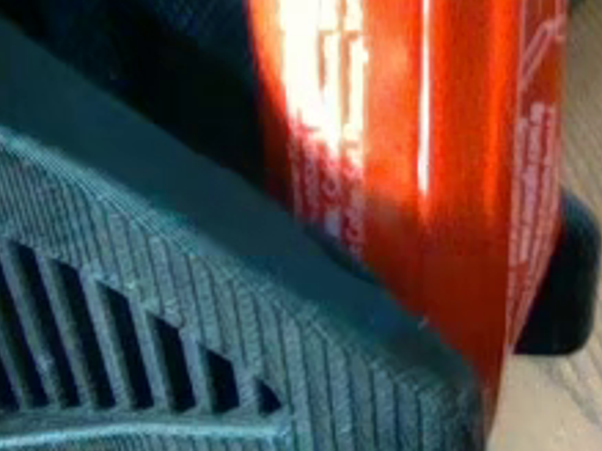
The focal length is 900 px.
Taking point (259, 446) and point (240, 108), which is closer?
point (259, 446)

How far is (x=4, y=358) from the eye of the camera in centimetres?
8.9

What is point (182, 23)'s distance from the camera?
9.7cm

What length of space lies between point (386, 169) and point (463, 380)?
0.02 m

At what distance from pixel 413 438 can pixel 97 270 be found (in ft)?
0.09

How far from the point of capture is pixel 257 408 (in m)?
0.07

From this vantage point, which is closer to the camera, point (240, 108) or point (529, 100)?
point (529, 100)

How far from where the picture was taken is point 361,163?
0.226ft

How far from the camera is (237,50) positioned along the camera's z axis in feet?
0.31

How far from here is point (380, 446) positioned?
6.6cm

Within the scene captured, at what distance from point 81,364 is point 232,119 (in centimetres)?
3.7

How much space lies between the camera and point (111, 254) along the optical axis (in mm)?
68

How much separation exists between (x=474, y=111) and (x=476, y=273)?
0.01 m

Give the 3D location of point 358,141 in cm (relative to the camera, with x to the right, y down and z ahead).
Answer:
(0.5, -0.6, 6.8)

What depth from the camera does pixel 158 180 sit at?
66 millimetres

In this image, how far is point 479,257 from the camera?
0.237 ft

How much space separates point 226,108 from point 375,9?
44 mm

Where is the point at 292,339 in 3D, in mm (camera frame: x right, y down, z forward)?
(0, 8, 64)

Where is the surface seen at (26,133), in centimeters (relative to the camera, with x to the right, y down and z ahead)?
(-2.0, -0.7, 6.6)

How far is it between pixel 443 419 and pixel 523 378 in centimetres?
35.2

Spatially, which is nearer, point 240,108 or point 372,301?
point 372,301
